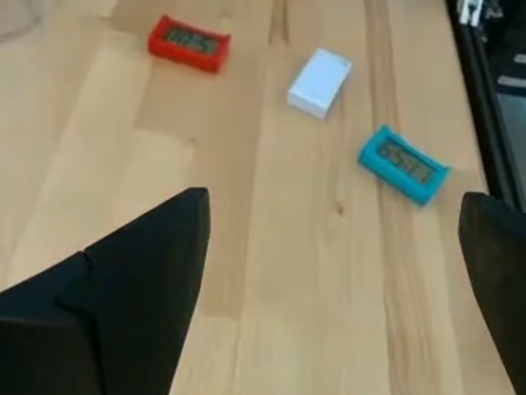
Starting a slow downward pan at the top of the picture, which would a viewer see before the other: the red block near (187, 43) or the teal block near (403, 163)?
the red block
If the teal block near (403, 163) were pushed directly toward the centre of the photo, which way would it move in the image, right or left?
left
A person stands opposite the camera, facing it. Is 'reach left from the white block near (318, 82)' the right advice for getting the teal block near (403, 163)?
yes
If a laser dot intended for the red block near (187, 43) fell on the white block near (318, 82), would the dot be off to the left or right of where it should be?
right
